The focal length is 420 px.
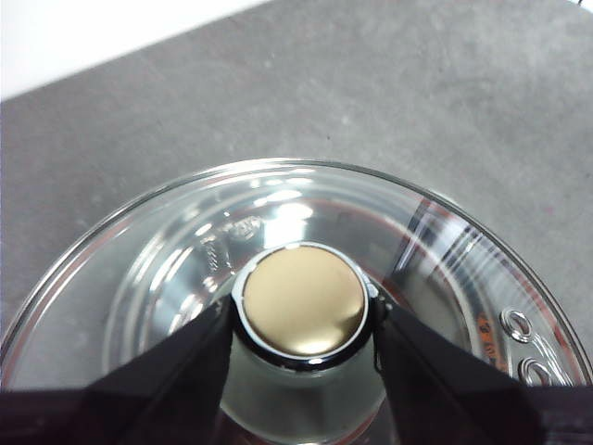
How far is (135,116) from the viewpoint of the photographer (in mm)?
529

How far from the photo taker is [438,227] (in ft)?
0.729

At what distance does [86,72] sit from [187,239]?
0.468 m

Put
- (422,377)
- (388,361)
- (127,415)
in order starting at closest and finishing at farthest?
(127,415) < (422,377) < (388,361)

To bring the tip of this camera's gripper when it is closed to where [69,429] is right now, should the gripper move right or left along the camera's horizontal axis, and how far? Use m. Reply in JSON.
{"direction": "left", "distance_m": 0.029}

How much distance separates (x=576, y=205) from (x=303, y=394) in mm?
499

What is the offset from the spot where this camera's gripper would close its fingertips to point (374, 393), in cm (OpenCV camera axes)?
(2.3, 2.8, 0.3)

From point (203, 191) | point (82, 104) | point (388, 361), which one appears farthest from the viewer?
point (82, 104)

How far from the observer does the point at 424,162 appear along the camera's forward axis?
52.1cm

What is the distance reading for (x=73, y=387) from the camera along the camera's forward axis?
0.621 ft

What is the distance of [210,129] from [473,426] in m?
0.497

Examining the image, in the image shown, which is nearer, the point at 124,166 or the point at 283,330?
the point at 283,330

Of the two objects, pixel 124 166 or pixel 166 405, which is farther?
pixel 124 166

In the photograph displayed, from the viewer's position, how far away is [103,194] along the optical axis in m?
0.463

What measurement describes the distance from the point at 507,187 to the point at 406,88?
198mm

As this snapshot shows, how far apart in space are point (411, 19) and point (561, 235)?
426mm

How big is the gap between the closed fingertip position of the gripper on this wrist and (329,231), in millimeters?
104

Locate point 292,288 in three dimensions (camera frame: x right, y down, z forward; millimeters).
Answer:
(-3, 19, 124)

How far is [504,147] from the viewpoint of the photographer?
21.42 inches

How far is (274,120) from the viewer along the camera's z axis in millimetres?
541

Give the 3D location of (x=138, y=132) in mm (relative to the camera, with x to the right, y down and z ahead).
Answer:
(-200, -111, 513)

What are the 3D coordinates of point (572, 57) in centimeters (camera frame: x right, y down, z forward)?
(42.2, -26.1, 66.2)

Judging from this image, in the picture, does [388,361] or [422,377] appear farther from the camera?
[388,361]

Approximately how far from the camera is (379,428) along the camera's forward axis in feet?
0.539

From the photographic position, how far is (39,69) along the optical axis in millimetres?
537

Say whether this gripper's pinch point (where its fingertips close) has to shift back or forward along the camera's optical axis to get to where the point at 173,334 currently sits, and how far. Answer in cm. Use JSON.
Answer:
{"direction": "back", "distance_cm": 3.1}

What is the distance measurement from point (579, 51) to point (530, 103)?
0.591 feet
